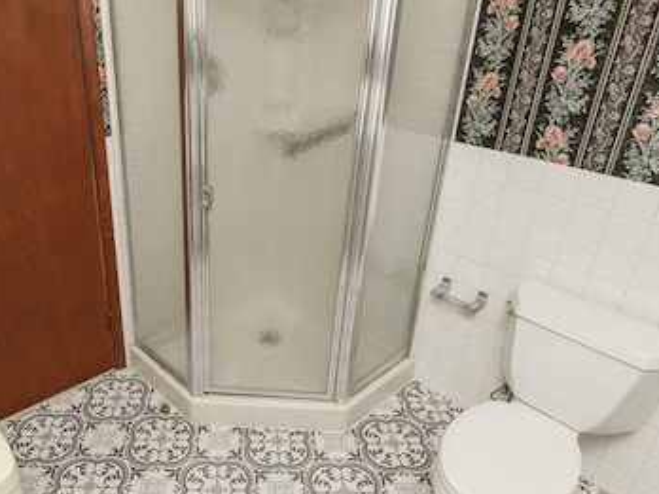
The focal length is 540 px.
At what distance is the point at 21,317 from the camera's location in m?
1.77

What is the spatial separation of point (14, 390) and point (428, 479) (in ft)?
5.00

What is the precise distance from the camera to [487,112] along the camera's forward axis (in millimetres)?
1908

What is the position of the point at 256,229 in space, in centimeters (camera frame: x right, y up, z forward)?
(-28, 6, 195)

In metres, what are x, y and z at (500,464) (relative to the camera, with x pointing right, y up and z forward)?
(0.43, -0.58, 1.53)

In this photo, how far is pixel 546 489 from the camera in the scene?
4.83 feet

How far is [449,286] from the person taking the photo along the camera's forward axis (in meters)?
2.15

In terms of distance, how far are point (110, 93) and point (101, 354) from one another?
3.47 ft

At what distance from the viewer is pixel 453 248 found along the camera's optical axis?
6.90 ft

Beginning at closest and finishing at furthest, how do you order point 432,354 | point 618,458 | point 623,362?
point 623,362 < point 618,458 < point 432,354

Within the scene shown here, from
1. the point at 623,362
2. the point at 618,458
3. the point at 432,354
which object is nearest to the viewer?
the point at 623,362

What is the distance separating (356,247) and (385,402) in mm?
766

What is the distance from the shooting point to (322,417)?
2017 millimetres

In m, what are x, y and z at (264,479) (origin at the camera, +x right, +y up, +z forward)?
(-0.23, -0.79, 1.81)

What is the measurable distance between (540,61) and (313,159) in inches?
28.6

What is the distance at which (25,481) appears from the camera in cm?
166

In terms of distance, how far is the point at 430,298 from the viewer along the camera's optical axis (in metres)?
2.22

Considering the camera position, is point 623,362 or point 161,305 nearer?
point 623,362

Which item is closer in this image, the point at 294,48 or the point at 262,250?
the point at 294,48

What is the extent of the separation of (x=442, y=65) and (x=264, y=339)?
45.1 inches

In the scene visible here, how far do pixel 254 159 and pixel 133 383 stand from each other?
1.08m

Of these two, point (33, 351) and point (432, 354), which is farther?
point (432, 354)
